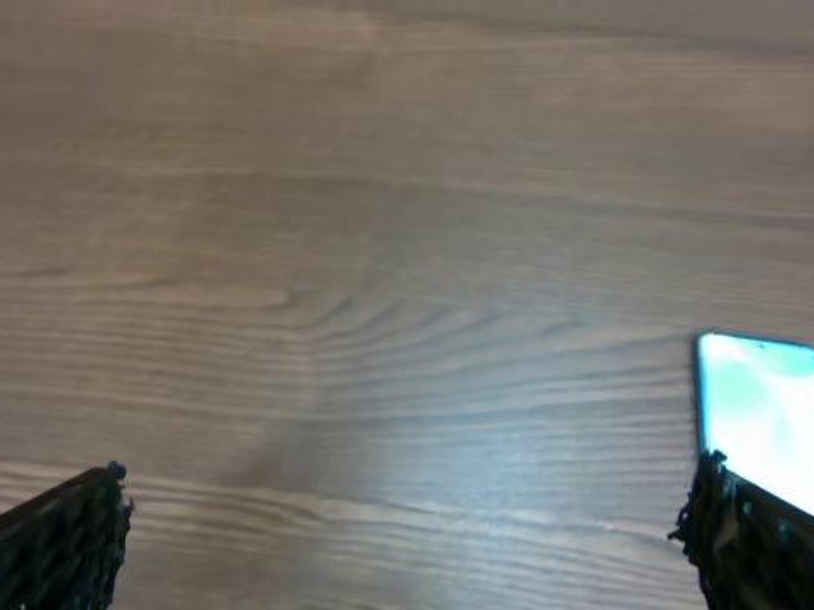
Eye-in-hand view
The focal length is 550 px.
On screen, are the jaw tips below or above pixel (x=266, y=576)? above
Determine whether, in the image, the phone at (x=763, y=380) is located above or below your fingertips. above
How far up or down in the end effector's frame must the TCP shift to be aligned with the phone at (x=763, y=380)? 11.4 cm down
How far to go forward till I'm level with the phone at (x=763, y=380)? 20.8 cm
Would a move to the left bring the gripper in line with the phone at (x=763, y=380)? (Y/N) N
